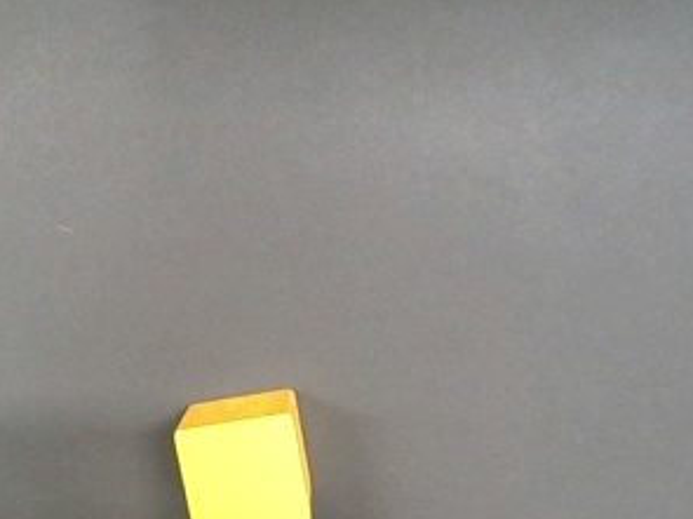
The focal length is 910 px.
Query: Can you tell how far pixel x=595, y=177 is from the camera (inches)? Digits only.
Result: 16.5
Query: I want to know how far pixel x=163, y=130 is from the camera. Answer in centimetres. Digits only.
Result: 40.5
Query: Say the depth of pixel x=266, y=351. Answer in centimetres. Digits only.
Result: 41.3
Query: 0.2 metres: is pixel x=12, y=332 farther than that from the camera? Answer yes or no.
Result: yes
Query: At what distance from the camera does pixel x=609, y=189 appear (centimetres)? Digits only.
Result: 41.8
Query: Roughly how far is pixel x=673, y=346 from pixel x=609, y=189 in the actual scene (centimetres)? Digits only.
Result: 7.8
